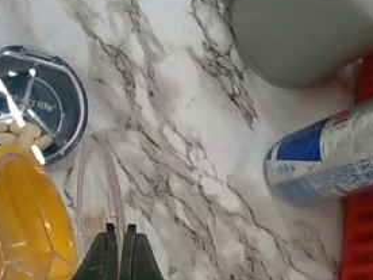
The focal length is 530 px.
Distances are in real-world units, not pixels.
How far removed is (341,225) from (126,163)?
6.68 inches

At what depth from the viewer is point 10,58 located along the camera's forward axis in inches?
12.27

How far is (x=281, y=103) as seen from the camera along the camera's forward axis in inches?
15.83

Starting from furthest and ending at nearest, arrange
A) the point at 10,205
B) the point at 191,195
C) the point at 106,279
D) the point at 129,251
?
the point at 191,195, the point at 10,205, the point at 129,251, the point at 106,279

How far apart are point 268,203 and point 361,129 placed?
10.3 cm

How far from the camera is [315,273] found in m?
0.380

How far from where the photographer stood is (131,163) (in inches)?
13.61

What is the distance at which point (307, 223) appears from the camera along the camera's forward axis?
1.269ft

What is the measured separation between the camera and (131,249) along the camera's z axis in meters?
0.127

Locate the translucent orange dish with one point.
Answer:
[11, 244]

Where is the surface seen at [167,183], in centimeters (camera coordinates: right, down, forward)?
(-1.3, 2.9, 35.2)

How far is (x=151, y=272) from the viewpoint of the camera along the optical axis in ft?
0.362

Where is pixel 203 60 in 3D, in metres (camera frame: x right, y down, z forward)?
(0.011, -0.056, 0.385)

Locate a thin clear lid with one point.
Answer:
[98,189]

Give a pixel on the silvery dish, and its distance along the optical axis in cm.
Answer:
(23, 107), 31.3 cm

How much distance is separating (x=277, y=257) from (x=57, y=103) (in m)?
0.183

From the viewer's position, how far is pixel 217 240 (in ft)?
1.169

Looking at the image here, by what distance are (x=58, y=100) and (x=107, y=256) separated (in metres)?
0.213

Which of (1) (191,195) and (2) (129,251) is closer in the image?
(2) (129,251)
